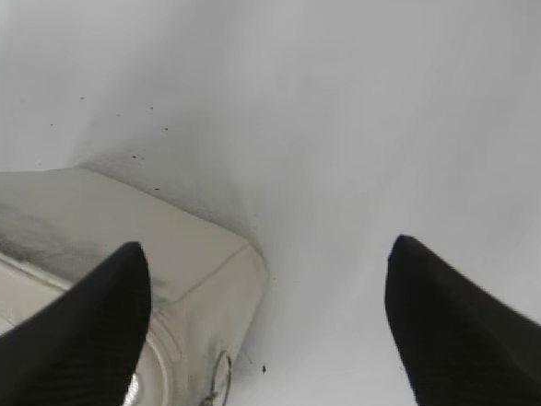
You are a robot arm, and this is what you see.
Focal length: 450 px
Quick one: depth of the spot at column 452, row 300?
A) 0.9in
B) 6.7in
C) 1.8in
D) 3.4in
D
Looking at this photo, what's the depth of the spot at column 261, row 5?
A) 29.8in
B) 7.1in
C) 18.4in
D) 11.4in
D
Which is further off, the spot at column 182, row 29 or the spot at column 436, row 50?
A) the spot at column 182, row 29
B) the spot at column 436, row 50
A
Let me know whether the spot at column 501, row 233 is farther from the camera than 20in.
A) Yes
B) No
B
